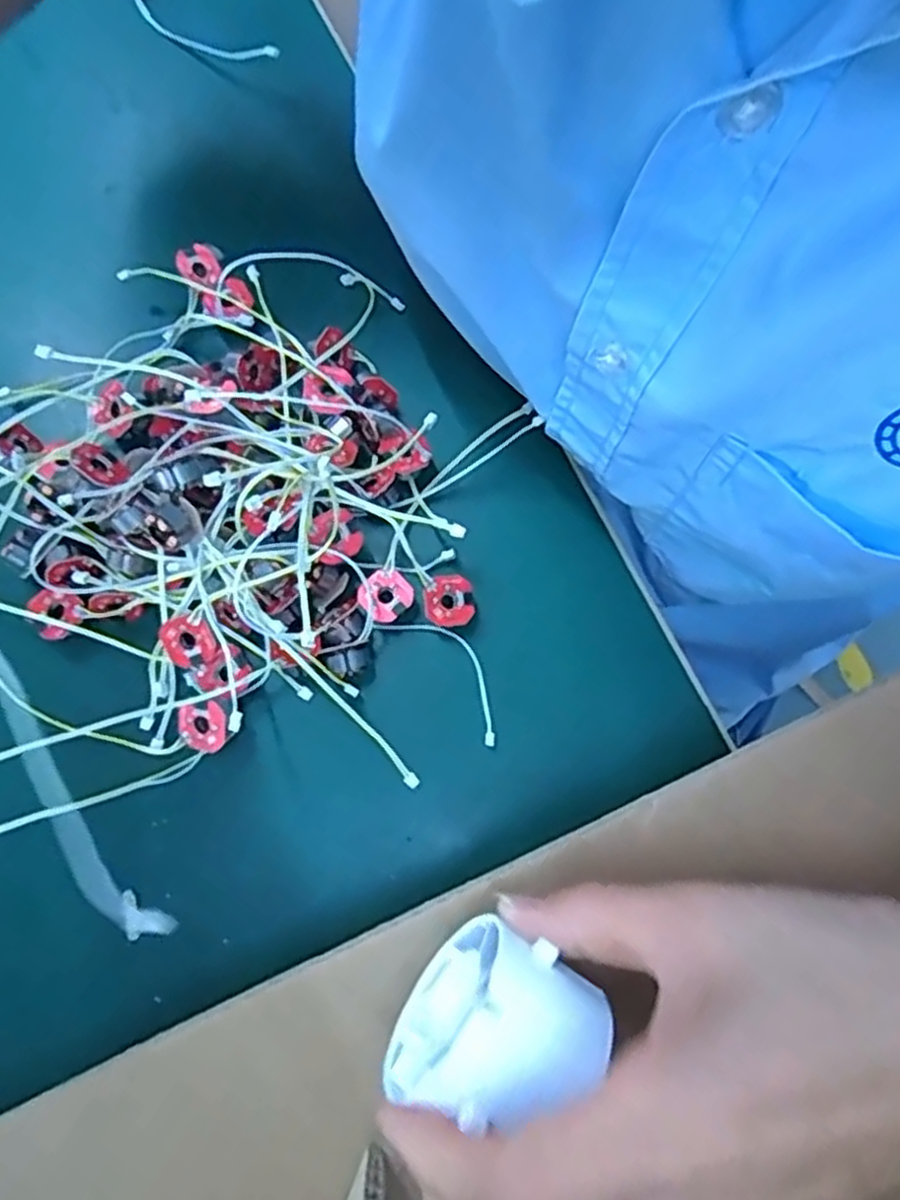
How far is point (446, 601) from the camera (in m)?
0.29
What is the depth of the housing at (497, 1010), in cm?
19.1
